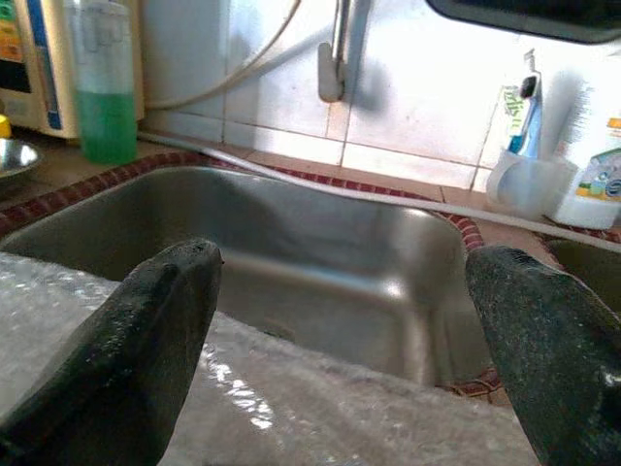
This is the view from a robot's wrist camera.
Distance of the surface at x=307, y=100 relative to the surface at x=343, y=193 (millimetres)? Roughly is fine.
Answer: 162
Distance of the surface at x=587, y=116 relative to the surface at x=235, y=394 (millimetres)? Roughly is fine.
Answer: 508
Distance of the surface at x=288, y=111 relative to the surface at x=144, y=321 (millimetres)? Roughly is fine.
Answer: 556
How far is the surface at x=343, y=193 from where the picture was taken (millimetres)? Roughly is fine.
Answer: 513
Please tell me the depth of the surface at x=307, y=100 as seen from the camera. [millimetres] Roughly is fine.
Answer: 573
So how far away from us is the surface at x=144, y=321 in this picture (millimetres)? Roughly is fine.
Answer: 63
Compute the depth of the surface at x=490, y=66 in camera coordinates. [millimetres] Roughly is fine.
Answer: 510
Along the viewing direction, how far away is the surface at x=587, y=116 (millimetres)? Roughly is fine.
Answer: 459
